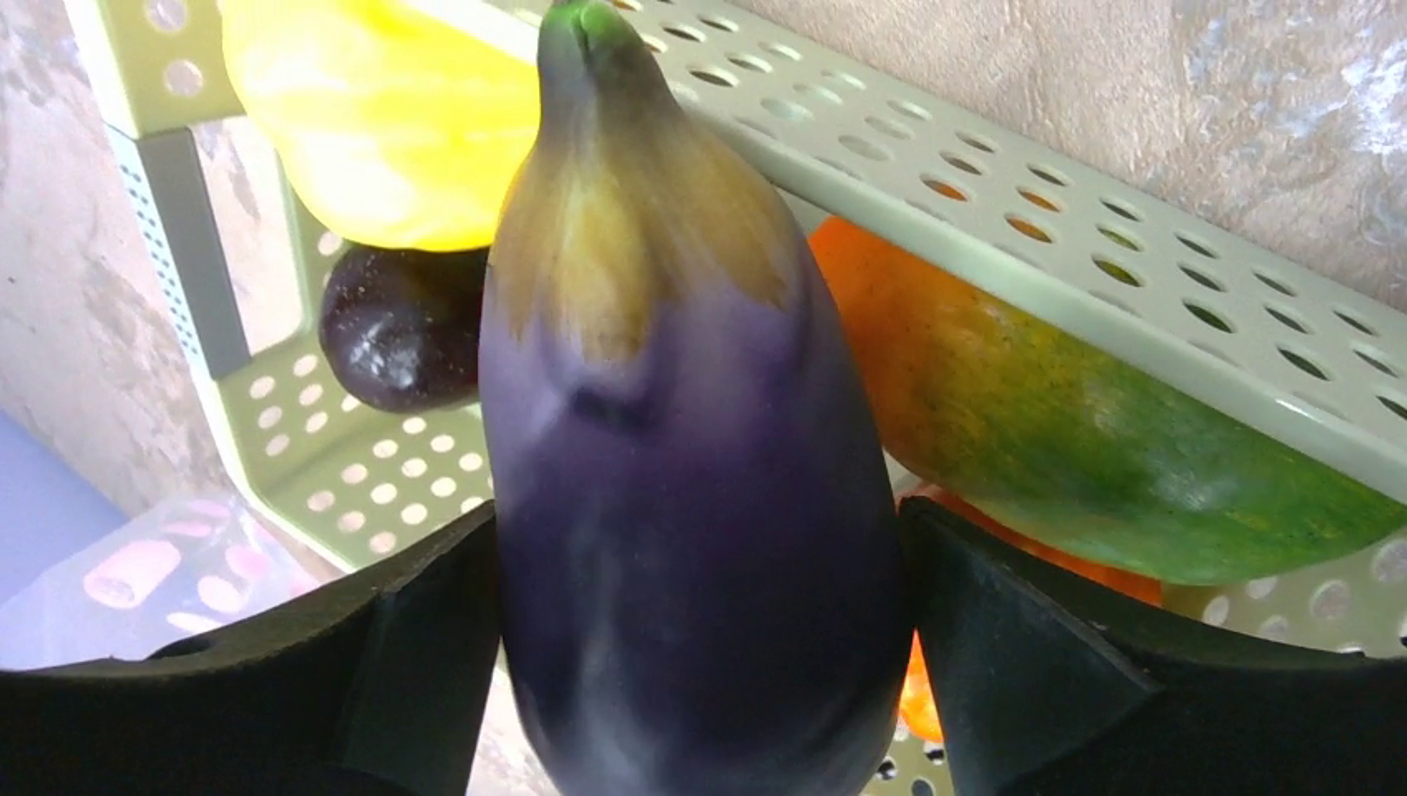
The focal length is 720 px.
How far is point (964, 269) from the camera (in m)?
0.10
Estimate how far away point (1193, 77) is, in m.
0.14
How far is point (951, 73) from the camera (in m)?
0.15
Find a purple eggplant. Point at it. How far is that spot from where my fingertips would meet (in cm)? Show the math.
Where the fingertips would meet: at (707, 535), depth ≈ 14.8 cm
Purple eggplant: at (689, 498), depth ≈ 9.3 cm
Ahead = object depth - fingertip depth = 9.3 - 14.8 = -5.5 cm
Right of the fingertips ≈ -0.2 cm
Down from the fingertips ≈ -1.4 cm
Straight-line distance = √(ahead² + right² + down²) = √((-5.5)² + (-0.2)² + (-1.4)²) = 5.7 cm
